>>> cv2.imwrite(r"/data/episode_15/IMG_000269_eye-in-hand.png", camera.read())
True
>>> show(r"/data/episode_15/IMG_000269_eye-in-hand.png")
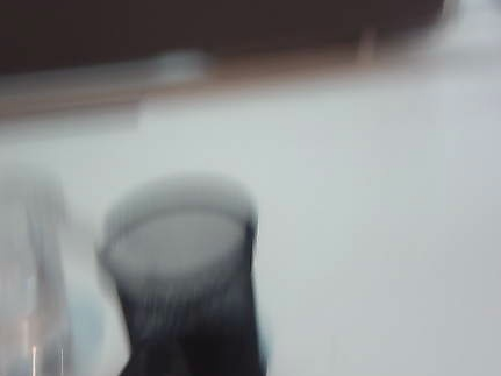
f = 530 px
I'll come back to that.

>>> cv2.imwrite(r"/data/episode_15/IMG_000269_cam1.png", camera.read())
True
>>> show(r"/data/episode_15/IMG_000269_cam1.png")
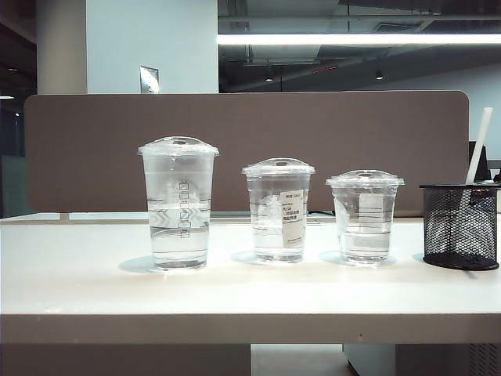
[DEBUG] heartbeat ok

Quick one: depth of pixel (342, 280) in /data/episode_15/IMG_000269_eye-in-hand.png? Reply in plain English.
Its depth is about 40.9 cm.
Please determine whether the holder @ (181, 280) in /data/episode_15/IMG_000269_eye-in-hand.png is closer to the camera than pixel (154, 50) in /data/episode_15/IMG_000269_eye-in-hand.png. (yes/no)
Yes.
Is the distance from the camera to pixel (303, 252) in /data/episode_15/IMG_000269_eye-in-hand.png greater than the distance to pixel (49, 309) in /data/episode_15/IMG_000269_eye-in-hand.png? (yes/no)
Yes.
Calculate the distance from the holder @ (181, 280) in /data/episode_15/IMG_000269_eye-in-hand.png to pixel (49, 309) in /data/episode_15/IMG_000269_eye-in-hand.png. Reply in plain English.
Straight line: 10.0 cm.
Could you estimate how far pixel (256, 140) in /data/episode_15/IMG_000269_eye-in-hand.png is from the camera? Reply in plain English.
Roughly 62.1 cm.
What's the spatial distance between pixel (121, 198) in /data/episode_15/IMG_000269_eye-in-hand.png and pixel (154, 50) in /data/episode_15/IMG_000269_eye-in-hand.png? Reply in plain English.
I'd say 30.9 cm.
